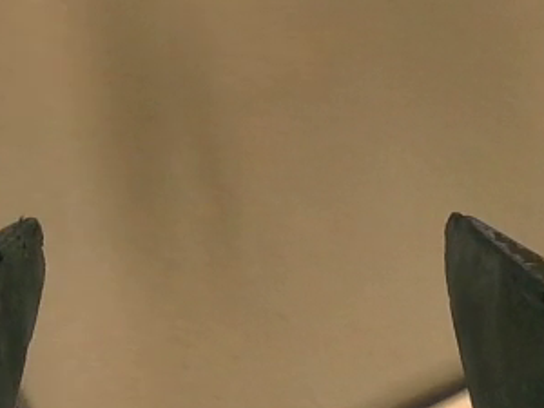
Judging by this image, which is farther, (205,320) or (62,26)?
(205,320)

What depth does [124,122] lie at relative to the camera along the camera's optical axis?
0.269m

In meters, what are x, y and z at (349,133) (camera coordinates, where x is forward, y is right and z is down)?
(0.280, 0.030, -0.028)

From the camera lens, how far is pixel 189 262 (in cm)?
27.9

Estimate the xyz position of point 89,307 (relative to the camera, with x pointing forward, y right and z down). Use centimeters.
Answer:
(27.7, -7.1, 4.0)

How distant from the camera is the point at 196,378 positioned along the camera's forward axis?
0.286 metres

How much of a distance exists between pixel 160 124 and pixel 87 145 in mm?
29

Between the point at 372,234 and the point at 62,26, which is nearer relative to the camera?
the point at 62,26

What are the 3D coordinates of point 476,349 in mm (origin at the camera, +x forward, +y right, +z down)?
(133, 37, 26)

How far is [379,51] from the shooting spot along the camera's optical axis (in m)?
0.277

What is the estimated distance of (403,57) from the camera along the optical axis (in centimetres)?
27.9

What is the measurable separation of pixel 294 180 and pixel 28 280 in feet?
0.507

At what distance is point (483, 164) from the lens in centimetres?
28.9

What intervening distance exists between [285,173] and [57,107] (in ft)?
0.298

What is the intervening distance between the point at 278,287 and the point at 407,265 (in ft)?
0.173

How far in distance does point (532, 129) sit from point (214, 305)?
0.146m

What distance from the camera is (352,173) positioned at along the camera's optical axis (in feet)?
0.927

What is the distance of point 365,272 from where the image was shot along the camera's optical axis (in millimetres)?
289

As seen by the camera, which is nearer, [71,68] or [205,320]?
[71,68]

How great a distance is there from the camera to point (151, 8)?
10.39 inches
